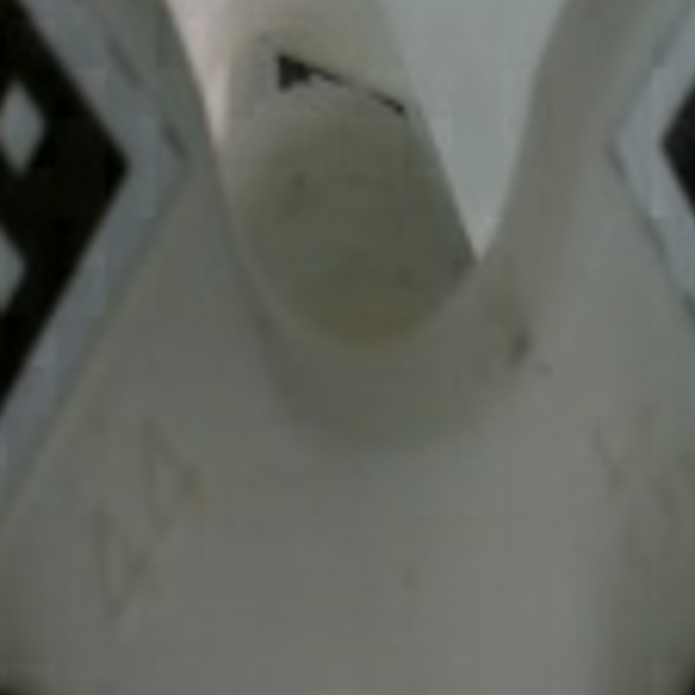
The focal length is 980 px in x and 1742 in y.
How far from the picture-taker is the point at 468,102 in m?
0.184

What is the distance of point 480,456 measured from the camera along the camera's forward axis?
68 millimetres

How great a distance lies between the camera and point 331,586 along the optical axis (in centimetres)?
6.9

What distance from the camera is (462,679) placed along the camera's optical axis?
0.236ft

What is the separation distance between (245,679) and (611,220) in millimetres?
30

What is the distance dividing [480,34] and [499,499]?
12.0cm

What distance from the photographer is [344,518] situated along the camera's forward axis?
6.8 cm

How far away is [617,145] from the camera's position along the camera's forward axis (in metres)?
0.062

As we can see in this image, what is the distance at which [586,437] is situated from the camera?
68mm

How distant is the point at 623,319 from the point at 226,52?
0.119 meters

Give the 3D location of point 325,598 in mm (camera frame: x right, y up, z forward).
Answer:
(-2, -10, 69)

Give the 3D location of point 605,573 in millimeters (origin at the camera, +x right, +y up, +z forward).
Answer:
(18, -9, 71)

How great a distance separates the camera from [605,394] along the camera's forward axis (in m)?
0.067

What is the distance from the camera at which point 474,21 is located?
0.595 ft

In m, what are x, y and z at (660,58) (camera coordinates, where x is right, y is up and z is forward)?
(0.019, 0.010, 0.061)

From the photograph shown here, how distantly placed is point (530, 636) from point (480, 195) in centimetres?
12.0
